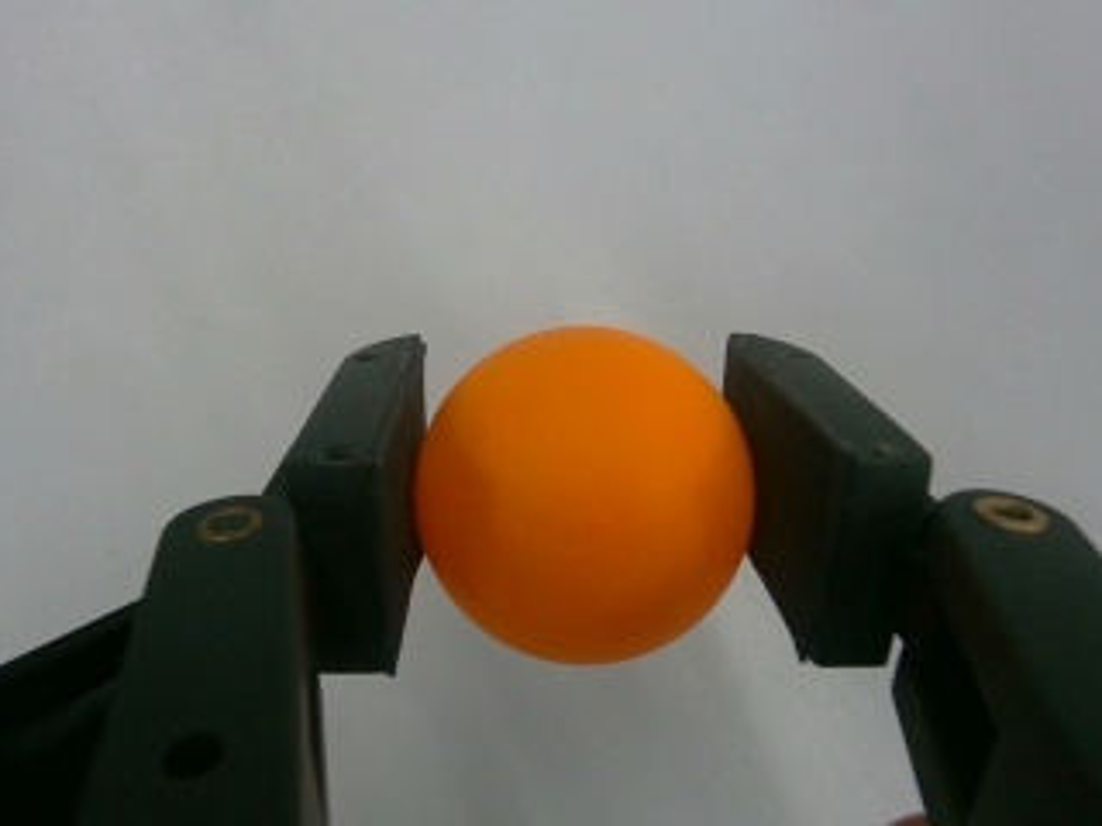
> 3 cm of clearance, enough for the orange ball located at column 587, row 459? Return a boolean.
false
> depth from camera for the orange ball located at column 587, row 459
It's 3.5 in away.
